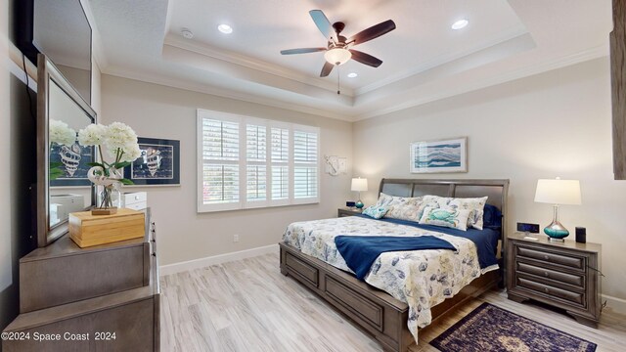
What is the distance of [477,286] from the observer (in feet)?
9.09

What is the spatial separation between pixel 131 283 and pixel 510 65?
4.18 m

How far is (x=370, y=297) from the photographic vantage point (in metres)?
2.12

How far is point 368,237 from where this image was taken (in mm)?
2693

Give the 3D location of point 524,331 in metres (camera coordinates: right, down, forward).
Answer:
(1.91, 1.40, 2.23)

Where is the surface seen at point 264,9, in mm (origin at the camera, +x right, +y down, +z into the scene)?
(-478, -1646, 2443)

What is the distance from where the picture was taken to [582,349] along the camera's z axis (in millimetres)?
2004

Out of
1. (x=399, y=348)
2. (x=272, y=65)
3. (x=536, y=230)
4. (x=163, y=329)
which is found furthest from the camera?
(x=272, y=65)

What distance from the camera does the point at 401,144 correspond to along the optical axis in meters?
4.66

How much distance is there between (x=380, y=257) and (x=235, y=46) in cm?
302

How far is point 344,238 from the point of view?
265 centimetres

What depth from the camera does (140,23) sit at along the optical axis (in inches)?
90.8

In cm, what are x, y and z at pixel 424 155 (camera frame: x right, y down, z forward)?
(191, -34, 425)

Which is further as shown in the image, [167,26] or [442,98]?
[442,98]

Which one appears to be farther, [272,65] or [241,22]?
[272,65]

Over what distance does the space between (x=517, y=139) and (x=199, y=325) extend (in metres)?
4.33

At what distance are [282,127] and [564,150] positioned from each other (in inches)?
155

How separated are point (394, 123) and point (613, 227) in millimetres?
3108

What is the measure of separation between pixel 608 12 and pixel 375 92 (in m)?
2.70

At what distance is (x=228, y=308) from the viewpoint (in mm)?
2637

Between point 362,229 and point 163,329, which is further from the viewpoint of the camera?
point 362,229

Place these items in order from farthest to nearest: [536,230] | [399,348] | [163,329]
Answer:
[536,230], [163,329], [399,348]

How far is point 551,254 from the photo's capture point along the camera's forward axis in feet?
8.31
